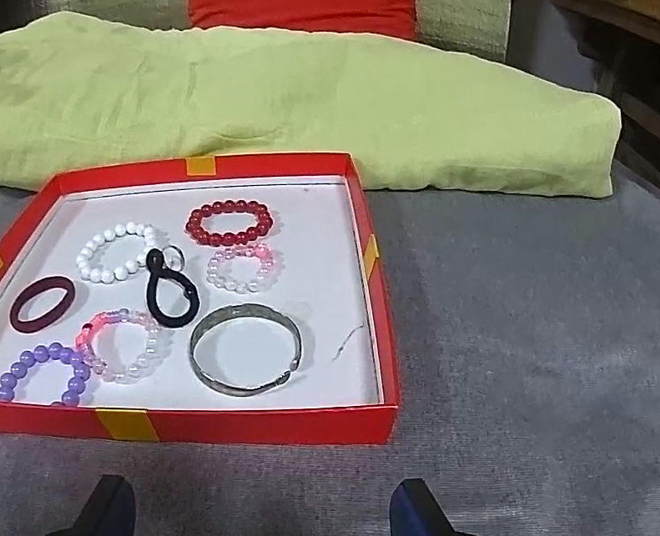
I'm trying to tell which is farther from the camera, point <377, 458> or point <230, 12>.
=> Point <230, 12>.
Check whether the distance from the camera to point <331, 7> is below 1 m.
=> Yes.
Which is closer to where the photo was taken from, point <103, 187> or point <2, 392>?
=> Point <2, 392>.
Please tell me whether point <89, 413> or point <231, 295> is farther from the camera.
=> Point <231, 295>.
